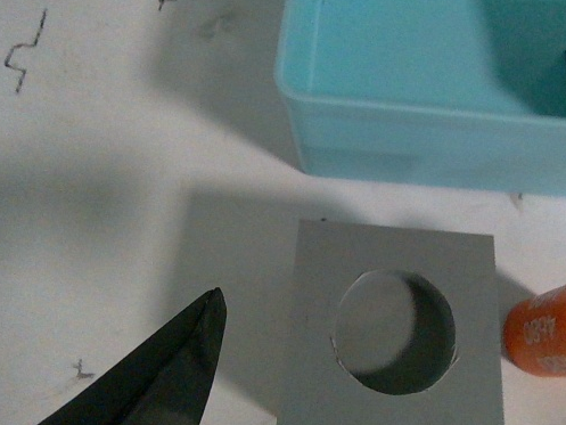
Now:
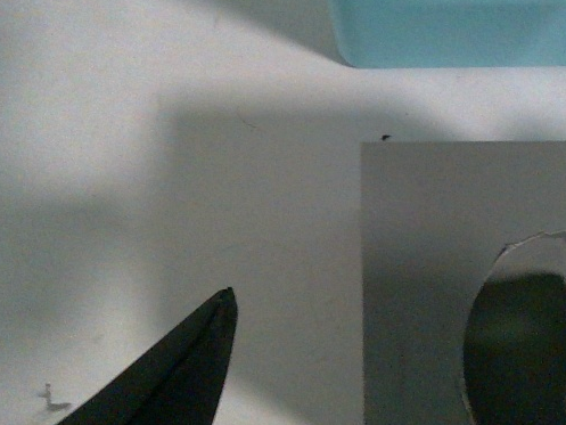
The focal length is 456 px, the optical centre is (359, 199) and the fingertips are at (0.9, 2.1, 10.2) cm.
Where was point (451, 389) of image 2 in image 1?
[327, 336]
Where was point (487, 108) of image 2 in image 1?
[388, 206]
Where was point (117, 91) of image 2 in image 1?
[155, 175]
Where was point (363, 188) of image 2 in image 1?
[297, 241]
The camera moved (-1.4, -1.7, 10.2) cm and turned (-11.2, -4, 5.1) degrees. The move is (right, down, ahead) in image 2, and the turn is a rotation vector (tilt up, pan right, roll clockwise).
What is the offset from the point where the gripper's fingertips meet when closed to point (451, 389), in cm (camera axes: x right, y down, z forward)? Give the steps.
Same point in image 1: (327, 336)
Lens distortion: small
With the camera's turn undone = (327, 336) rotated by (11.2, 4, -5.1) degrees = (367, 244)
Parallax in y = 244 − 389 = -145 px
Pixels from centre = 244 − 199 = 45 px
Depth = (focal length × move down − pixels from centre × move ahead) / parallax = (456 × (-1.7) − 45 × 10.2) / (-145) = (-775.2 − 459) / (-145) = -1234.2 / (-145) = 8.5 cm
Right of the camera = (x − centre x) × depth / focal length = (451 − 359) × 8.5 / 456 = 1.7 cm
Down from the camera = (y − centre y) × depth / focal length = (389 − 199) × 8.5 / 456 = 3.5 cm
From the fingertips = (right, down, depth) − fingertips = (1.7, 3.5, 8.5) − (0.9, 2.1, 10.2) = (0.8, 1.4, -1.7) cm
If I closed now, would that point be between the fingertips? yes
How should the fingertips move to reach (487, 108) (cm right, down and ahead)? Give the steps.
Same point in image 1: (388, 206)
Lens distortion: small
With the camera's turn undone = (388, 206) rotated by (11.2, 4, -5.1) degrees = (417, 112)
Parallax in x = 417 − 487 = -70 px
Pixels from centre = 417 − 359 = 58 px
Depth = (focal length × move right − pixels from centre × move ahead) / parallax = (456 × (-1.4) − 58 × 10.2) / (-70) = (-638.4 − 591.6) / (-70) = -1230 / (-70) = 17.6 cm
Right of the camera = (x − centre x) × depth / focal length = (487 − 359) × 17.6 / 456 = 4.9 cm
Down from the camera = (y − centre y) × depth / focal length = (108 − 199) × 17.6 / 456 = -3.5 cm
From the fingertips = (right, down, depth) − fingertips = (4.9, -3.5, 17.6) − (0.9, 2.1, 10.2) = (4.0, -5.6, 7.4) cm
If I closed now, would that point be between the fingertips? no
